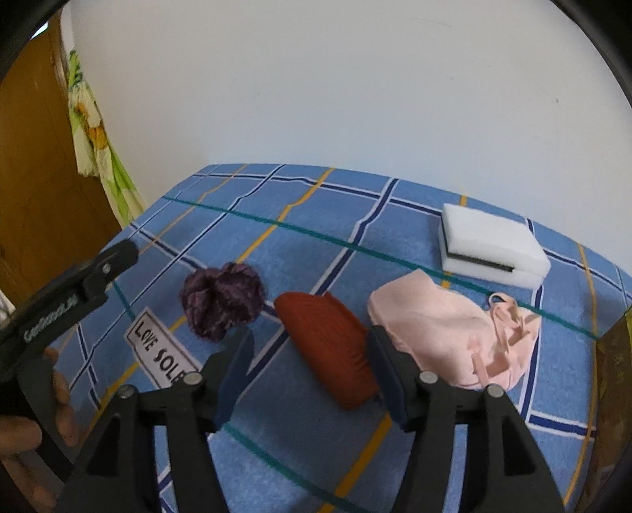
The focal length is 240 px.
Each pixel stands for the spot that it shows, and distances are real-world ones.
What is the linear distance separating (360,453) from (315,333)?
0.235 feet

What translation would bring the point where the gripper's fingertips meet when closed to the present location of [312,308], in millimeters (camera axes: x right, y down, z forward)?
(1, -13, 14)

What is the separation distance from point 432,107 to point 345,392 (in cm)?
23.8

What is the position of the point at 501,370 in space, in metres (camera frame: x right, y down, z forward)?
(0.104, 0.054, 0.089)

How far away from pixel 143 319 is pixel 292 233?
155mm

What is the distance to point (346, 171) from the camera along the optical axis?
270 millimetres

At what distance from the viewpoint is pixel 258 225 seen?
0.738 feet

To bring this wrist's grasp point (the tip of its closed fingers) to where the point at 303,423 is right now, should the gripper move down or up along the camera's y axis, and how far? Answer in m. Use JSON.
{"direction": "down", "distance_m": 0.045}

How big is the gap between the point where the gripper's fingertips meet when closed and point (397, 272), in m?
0.075

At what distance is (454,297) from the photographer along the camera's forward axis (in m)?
0.122

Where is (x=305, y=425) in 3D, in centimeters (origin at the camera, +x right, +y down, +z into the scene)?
(-0.2, 8.2, 10.7)

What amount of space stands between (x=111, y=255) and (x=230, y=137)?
0.319 metres

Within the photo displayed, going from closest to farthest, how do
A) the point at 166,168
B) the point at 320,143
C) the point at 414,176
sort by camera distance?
the point at 414,176 → the point at 320,143 → the point at 166,168

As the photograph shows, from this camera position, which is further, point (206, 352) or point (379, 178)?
point (379, 178)

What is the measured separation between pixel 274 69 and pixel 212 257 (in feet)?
0.764

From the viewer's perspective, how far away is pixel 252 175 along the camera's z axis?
0.314 m

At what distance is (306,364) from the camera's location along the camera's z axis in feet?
0.431

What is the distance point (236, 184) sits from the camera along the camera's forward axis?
0.308m

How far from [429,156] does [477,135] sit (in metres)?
0.059

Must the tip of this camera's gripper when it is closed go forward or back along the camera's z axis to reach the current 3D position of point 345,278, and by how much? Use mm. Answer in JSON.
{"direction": "forward", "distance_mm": 34}

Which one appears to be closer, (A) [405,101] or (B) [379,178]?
(A) [405,101]

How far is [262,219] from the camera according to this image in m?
0.232

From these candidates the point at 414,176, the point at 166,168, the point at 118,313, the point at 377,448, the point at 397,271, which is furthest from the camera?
the point at 166,168

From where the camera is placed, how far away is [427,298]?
125 millimetres

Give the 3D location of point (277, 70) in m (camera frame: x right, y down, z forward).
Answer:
(-0.036, -0.236, 0.211)

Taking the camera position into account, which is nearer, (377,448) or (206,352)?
(377,448)

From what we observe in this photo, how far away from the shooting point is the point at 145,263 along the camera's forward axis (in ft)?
0.755
